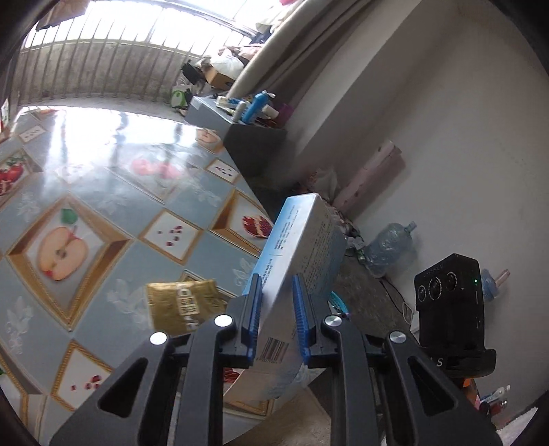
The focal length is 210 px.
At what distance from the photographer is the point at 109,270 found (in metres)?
0.171

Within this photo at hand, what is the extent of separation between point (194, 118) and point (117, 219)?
983 mm

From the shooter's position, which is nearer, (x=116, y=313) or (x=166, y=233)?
(x=116, y=313)

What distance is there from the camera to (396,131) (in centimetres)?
136.7

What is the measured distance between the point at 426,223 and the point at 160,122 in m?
1.736

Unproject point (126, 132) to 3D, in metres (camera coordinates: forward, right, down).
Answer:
(0.325, -0.307, -0.208)

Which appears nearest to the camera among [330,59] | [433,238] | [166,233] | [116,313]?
[116,313]

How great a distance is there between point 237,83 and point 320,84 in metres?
0.557

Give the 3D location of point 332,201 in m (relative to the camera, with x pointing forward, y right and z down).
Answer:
(1.659, 0.474, -0.247)

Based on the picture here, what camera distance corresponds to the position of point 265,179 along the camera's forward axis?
1518mm

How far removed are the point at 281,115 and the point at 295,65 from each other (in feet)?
1.400

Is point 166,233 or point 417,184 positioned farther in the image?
point 417,184

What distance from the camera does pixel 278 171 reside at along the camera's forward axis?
148.6 cm

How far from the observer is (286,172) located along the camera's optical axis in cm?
144.6

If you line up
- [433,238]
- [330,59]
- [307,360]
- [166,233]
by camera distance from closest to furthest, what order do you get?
1. [307,360]
2. [166,233]
3. [330,59]
4. [433,238]

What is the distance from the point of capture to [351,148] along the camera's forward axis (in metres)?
1.607

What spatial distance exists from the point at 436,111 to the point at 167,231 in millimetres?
1895

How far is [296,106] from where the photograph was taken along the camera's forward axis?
1318 millimetres

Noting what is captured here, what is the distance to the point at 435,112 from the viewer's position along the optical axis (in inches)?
43.01

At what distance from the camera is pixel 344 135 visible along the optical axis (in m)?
1.408

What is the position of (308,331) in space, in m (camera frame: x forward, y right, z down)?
(0.072, 0.013, 0.037)

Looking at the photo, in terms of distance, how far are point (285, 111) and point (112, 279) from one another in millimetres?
1300

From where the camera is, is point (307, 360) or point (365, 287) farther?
point (365, 287)
